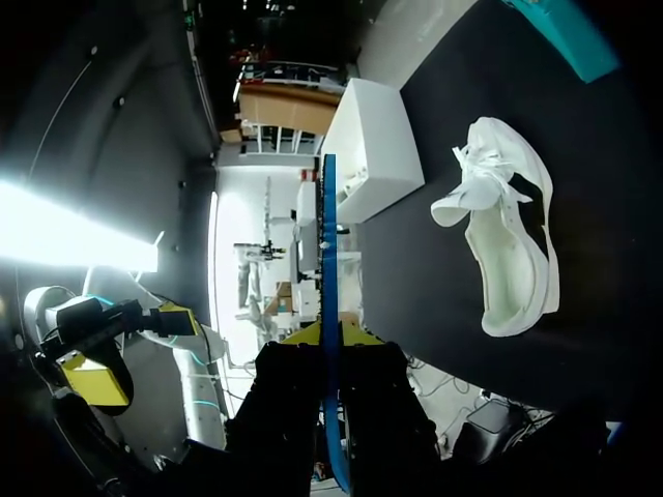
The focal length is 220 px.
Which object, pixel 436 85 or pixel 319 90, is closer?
pixel 436 85

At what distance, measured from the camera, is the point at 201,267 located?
422.0 centimetres

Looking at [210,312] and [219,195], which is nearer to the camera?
[210,312]

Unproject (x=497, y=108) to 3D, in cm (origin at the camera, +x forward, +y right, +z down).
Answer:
(22.2, 26.1, -21.6)

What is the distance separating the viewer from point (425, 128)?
414mm

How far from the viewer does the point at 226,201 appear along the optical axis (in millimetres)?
4649

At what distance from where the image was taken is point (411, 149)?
444mm

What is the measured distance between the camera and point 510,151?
185 millimetres

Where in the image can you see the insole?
(328, 250)

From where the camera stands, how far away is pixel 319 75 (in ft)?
8.838

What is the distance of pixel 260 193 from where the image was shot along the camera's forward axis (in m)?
4.886

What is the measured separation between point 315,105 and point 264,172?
8.394 feet

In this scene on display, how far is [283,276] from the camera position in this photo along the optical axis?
4437mm

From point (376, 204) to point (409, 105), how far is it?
0.289 meters

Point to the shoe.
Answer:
[508,238]

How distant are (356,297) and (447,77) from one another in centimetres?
289.3

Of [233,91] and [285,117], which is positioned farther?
[233,91]

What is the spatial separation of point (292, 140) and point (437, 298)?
5265mm

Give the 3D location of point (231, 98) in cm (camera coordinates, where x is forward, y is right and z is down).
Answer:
(376.8, -230.3, -329.7)
